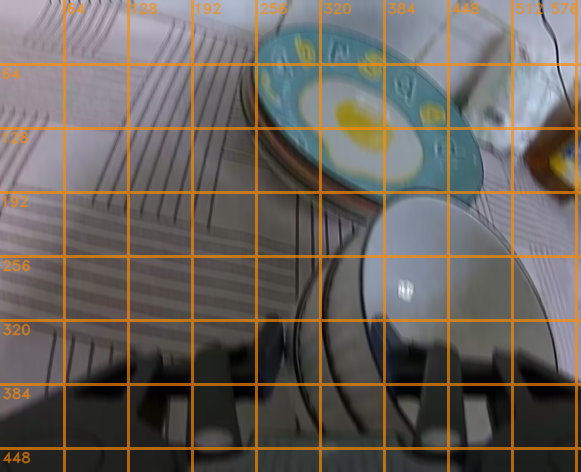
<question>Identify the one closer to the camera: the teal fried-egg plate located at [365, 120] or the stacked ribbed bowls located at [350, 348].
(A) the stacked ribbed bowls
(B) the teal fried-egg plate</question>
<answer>A</answer>
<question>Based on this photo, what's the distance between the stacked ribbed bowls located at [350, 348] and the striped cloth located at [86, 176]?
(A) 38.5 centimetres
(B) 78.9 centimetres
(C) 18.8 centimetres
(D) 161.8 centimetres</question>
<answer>C</answer>
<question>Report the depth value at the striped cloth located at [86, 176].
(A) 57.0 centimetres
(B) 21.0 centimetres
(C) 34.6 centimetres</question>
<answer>B</answer>
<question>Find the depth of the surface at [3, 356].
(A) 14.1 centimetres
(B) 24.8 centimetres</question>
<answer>A</answer>
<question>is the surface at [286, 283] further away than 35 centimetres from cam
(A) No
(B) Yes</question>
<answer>A</answer>
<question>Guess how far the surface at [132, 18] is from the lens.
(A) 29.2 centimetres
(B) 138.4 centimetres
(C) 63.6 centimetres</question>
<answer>A</answer>
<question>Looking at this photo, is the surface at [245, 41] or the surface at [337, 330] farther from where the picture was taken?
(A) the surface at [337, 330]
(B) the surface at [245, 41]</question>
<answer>B</answer>
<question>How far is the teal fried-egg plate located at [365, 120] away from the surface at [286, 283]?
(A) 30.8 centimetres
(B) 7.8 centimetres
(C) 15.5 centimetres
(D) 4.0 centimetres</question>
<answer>C</answer>
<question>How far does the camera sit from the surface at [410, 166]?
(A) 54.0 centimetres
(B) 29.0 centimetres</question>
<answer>B</answer>
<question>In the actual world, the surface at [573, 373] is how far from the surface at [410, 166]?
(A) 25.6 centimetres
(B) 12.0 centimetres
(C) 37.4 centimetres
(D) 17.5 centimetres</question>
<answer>A</answer>
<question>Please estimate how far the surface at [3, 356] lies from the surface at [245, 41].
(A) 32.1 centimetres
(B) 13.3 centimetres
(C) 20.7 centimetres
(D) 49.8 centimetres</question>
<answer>A</answer>
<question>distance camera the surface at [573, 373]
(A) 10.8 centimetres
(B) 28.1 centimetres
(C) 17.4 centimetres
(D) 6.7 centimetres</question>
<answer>B</answer>
